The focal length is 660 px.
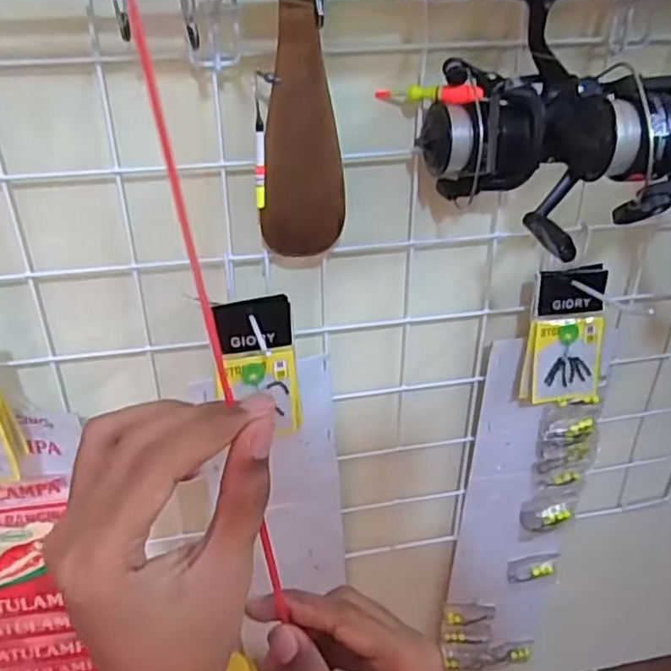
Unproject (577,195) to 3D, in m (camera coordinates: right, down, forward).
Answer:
(0.163, -0.094, 0.443)

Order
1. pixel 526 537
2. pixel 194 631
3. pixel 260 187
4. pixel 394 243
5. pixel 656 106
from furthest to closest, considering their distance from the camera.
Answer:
pixel 526 537
pixel 394 243
pixel 260 187
pixel 656 106
pixel 194 631

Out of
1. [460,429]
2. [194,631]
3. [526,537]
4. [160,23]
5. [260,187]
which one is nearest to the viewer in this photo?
[194,631]

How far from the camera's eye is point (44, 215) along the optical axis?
384 mm

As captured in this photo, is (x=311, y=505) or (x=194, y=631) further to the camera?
(x=311, y=505)

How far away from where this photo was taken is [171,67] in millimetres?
356

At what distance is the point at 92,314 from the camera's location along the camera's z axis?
1.397 feet

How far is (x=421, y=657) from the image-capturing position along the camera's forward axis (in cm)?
30.0

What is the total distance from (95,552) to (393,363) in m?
0.297

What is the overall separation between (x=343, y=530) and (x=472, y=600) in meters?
0.176

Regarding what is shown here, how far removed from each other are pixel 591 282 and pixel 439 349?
11.6cm

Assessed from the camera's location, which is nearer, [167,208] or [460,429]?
[167,208]

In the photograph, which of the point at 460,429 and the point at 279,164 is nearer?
the point at 279,164

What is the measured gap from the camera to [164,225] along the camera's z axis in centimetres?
40.1

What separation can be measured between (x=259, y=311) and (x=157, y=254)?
72 millimetres

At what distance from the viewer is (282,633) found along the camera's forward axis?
30.8cm

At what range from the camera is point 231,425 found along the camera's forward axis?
0.242 metres

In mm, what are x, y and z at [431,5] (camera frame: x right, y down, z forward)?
(53, -181, 360)

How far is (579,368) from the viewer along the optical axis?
1.541 ft

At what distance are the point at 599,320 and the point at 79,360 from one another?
1.168 feet

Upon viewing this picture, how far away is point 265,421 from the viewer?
0.813 ft

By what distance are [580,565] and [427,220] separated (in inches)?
15.93

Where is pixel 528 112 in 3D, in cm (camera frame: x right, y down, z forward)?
(10.7, -12.3, 36.3)
